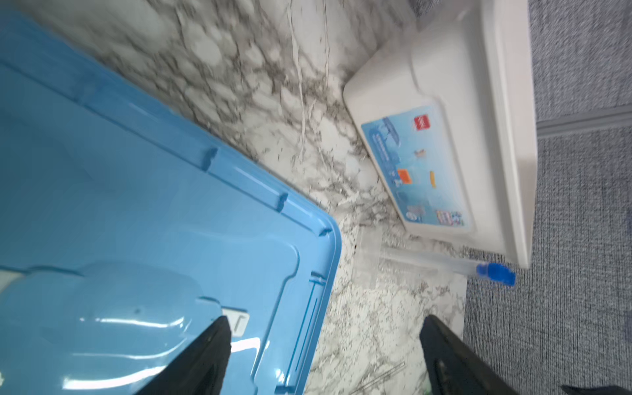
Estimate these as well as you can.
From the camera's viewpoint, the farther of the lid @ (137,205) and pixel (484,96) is pixel (484,96).
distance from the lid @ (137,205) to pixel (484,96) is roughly 28 cm
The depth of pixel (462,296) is 65 cm.
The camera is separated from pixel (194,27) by 18 cm.
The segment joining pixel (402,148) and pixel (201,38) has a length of 23 cm.
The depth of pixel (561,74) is 55 cm.
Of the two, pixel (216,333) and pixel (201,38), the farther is pixel (201,38).
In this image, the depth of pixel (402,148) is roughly 28 cm.
